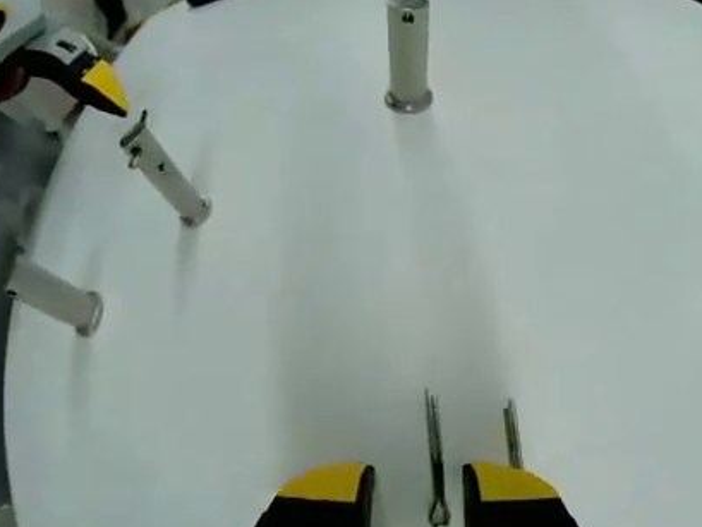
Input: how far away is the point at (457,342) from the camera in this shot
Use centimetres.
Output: Around 13.0 centimetres.
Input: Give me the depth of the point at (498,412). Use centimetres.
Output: It's about 11.6 centimetres away.
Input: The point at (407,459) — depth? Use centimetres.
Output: Its depth is about 11.5 centimetres.
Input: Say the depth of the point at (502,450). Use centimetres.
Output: 11.0 centimetres or so.
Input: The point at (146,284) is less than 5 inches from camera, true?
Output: no
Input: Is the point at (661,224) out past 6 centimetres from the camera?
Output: yes
